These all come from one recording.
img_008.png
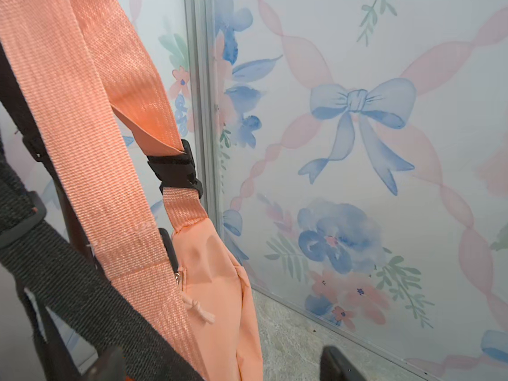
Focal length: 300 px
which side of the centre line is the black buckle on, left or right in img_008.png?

Left.

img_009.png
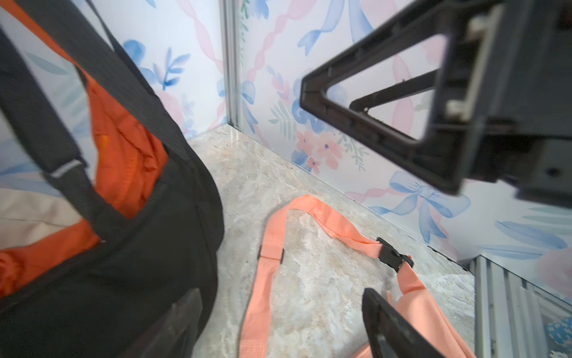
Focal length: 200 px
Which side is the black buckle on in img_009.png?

Right.

